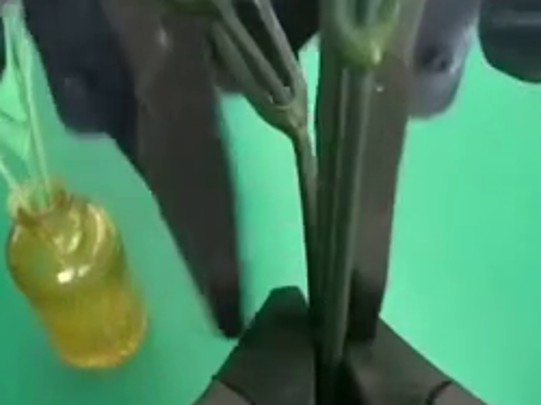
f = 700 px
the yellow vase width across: 56 millimetres
